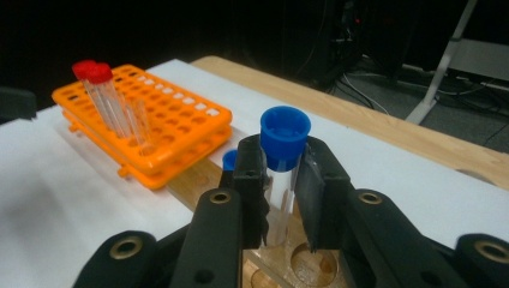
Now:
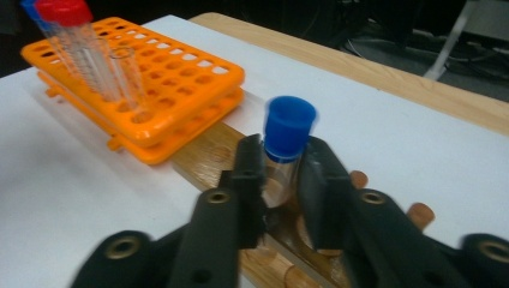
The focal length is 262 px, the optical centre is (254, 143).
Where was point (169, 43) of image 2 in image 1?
[173, 88]
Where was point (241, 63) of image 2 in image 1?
[231, 105]
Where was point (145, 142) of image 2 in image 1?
[149, 170]
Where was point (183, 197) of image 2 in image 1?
[177, 216]
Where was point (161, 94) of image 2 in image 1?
[164, 131]
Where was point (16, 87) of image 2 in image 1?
[43, 122]
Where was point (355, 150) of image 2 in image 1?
hidden
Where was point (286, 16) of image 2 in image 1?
[284, 53]
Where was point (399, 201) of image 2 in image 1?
hidden
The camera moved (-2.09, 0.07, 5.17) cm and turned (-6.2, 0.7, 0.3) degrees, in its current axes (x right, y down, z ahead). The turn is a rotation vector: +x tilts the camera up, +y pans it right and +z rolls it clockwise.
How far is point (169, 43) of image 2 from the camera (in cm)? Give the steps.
Match in image 1: (173, 88)
Lens distortion: small
Corrected for the turn = (173, 88) rotated by (6.2, -0.7, -0.3) degrees = (167, 58)
Parallax in y = 58 - 43 = 15 px
Pixels from centre = 58 - 143 = -85 px
Depth = (focal length * move down - pixels from centre * move ahead) / parallax = (262 * 0.07 - (-85) * 5.17) / 15 = (18.34 - (-439.45)) / 15 = 457.79 / 15 = 30.5 cm
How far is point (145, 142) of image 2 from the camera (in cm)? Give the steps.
Match in image 1: (149, 170)
Lens distortion: small
Corrected for the turn = (149, 170) rotated by (6.2, -0.7, -0.3) degrees = (146, 142)
Parallax in x = 146 - 145 = 1 px, too small to triangulate
Estimated depth ~ 19.6 cm
